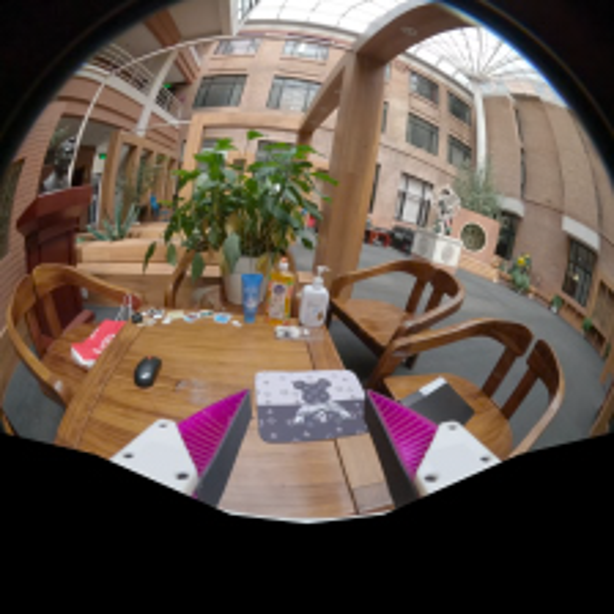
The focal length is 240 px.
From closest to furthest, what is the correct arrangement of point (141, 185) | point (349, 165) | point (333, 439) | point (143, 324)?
point (333, 439) < point (143, 324) < point (349, 165) < point (141, 185)

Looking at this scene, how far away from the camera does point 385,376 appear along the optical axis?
0.887m

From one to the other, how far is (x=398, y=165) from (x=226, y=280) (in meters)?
8.044

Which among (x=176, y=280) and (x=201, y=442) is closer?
(x=201, y=442)

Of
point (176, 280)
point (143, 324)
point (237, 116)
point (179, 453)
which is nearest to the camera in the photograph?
point (179, 453)

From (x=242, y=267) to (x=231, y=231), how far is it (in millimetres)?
182

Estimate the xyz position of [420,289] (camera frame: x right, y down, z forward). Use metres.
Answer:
(0.758, -0.115, 1.479)

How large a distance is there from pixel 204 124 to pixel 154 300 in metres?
4.052

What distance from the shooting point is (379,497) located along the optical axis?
28.6cm

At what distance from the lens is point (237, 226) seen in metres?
1.045

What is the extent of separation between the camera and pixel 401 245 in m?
6.833

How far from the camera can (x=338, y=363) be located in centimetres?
64.5

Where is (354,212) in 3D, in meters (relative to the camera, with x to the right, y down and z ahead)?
(0.360, -0.710, 1.697)

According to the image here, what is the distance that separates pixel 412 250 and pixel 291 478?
257.21 inches

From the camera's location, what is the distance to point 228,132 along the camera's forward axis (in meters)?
5.186

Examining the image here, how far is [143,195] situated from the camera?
4.694m

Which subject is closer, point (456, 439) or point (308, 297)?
point (456, 439)

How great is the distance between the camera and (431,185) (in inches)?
281.72

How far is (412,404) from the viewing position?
708 millimetres

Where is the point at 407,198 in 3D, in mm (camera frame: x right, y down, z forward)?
(3533, -3815, 7377)

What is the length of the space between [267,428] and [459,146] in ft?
35.406

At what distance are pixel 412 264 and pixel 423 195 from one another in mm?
7846

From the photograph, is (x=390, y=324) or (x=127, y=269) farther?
(x=127, y=269)
